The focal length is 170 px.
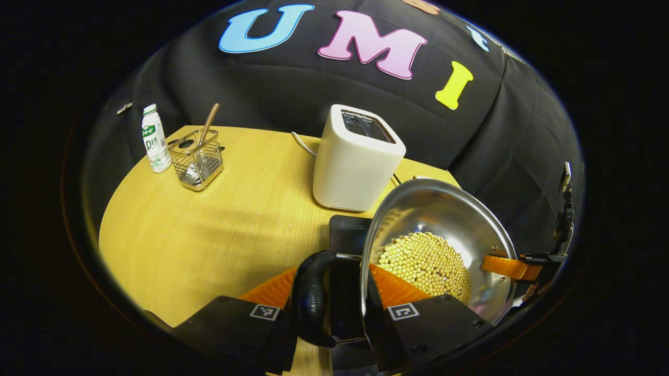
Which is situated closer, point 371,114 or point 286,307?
point 286,307

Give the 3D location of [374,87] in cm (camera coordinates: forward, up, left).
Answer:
(49.7, 43.1, -13.2)

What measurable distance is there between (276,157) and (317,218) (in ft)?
0.74

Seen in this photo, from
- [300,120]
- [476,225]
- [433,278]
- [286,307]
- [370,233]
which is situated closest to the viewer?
[286,307]

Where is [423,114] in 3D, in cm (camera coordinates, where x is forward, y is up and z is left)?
(57.5, 37.0, -35.8)

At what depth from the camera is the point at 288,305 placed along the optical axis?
0.232 ft

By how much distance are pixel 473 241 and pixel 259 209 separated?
38.1cm

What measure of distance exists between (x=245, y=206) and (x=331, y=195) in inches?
6.32

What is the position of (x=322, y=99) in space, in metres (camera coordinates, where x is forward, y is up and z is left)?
(0.528, 0.379, 0.058)

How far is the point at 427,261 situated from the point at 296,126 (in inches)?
25.16

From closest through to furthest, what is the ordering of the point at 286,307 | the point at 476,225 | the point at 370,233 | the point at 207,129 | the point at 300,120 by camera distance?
the point at 286,307
the point at 370,233
the point at 476,225
the point at 207,129
the point at 300,120

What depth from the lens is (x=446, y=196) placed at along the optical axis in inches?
7.95

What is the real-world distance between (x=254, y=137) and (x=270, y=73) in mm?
281

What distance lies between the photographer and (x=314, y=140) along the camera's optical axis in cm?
53.0

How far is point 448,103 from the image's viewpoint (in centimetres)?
52.2

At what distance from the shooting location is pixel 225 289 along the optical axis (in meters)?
0.16

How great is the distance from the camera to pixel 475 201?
0.20m

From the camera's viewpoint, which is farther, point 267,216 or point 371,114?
point 371,114

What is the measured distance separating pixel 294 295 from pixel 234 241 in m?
0.20

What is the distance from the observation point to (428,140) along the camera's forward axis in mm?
680

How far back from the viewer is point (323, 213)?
32.1 cm

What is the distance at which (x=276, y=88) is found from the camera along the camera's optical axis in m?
0.47
